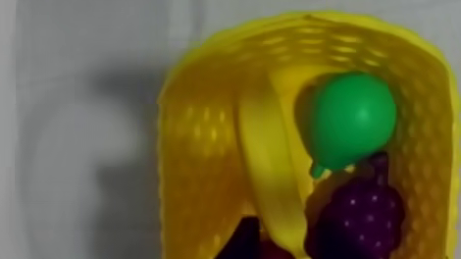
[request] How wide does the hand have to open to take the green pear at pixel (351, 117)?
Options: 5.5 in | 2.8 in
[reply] 2.8 in
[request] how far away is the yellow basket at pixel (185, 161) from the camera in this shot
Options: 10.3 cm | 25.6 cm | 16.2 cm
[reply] 25.6 cm
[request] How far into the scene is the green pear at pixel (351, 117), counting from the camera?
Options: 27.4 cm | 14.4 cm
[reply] 27.4 cm
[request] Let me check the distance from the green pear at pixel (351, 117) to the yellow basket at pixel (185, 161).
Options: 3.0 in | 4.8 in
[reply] 4.8 in
